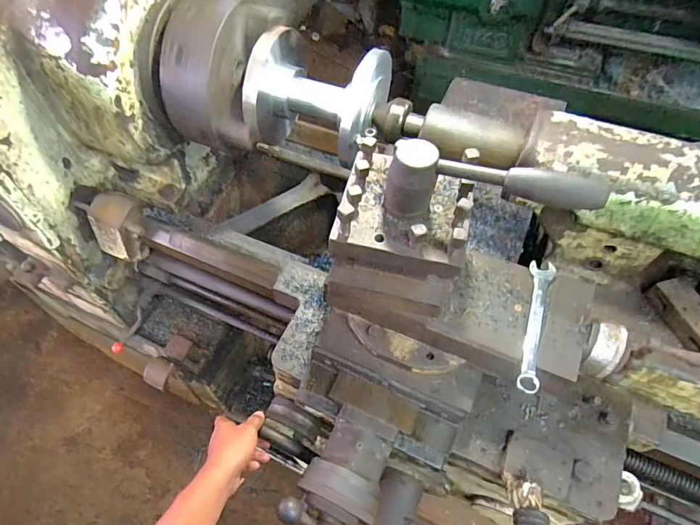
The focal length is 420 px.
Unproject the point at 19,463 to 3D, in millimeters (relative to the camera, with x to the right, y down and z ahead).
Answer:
(-1122, 680, 1250)

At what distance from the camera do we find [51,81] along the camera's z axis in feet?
2.00

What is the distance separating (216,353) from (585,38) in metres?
1.78

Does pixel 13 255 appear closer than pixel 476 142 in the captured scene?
No

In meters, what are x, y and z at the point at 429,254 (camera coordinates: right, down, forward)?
(0.078, -0.005, 0.445)

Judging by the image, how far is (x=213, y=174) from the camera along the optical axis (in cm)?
90.3

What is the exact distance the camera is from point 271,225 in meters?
1.04

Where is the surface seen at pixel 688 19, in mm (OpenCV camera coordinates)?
(1155, -831, 1711)

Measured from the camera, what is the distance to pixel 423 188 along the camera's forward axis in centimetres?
44.4

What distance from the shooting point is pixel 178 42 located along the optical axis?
1.911ft

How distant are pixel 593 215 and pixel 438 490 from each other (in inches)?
18.64

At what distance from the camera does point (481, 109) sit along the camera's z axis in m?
0.88

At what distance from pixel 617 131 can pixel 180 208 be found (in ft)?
2.31

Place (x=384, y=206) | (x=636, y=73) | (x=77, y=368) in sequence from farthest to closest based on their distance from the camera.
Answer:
(x=636, y=73)
(x=77, y=368)
(x=384, y=206)

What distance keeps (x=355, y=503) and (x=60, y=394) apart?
142.9 cm

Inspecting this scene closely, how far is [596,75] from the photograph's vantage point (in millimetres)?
1877

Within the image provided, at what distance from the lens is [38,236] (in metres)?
0.74

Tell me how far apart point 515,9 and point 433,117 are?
54.35 inches

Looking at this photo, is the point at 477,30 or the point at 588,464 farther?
the point at 477,30

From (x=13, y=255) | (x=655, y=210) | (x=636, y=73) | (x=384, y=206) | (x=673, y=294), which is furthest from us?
(x=636, y=73)

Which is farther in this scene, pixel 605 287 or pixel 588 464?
pixel 605 287

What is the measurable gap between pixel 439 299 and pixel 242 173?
2.281 ft

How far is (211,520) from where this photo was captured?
450 millimetres
